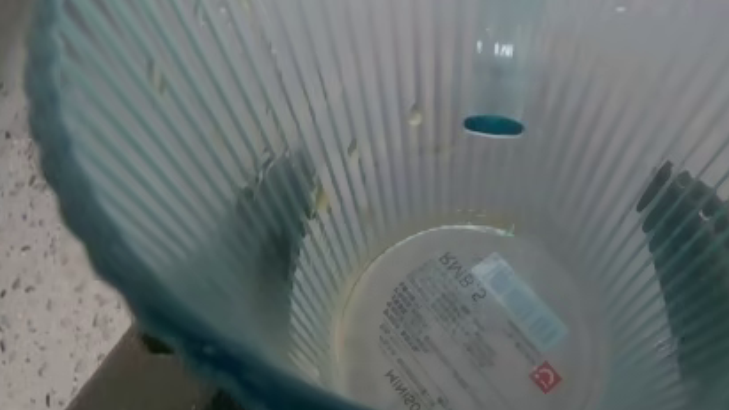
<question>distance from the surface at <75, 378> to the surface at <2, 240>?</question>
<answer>2.4 in.</answer>
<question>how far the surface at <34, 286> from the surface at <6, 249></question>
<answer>0.8 in.</answer>
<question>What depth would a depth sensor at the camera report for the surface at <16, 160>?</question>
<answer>9.1 in.</answer>
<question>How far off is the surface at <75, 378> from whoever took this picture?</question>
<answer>7.4 in.</answer>
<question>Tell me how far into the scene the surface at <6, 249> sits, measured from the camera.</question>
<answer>8.3 in.</answer>
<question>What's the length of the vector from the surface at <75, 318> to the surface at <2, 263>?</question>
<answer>1.4 in.</answer>
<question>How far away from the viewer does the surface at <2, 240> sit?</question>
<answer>8.4 in.</answer>
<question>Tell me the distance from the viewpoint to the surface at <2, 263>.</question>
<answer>8.2 in.</answer>
